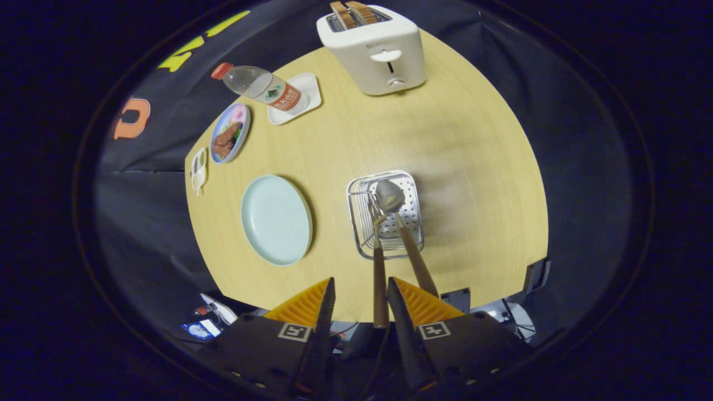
Q: Need depth of the pale green plate from the camera. (in centimeters) No need to be exact. If something is missing from the image, reply unknown.
A: roughly 34 cm
Q: From the wooden table seen at (473,167), how far is pixel (437,97) (centimeters)? No need to be exact. If something is missing from the image, reply unknown.
A: roughly 15 cm
Q: Depth estimate for pixel (403,86), please. (in centimeters) No need to be exact.
A: roughly 22 cm
Q: Give a pixel on a small white tray, and its distance along the optical axis in centimeters. If something is missing from the image, reply unknown.
A: (305,88), 30 cm
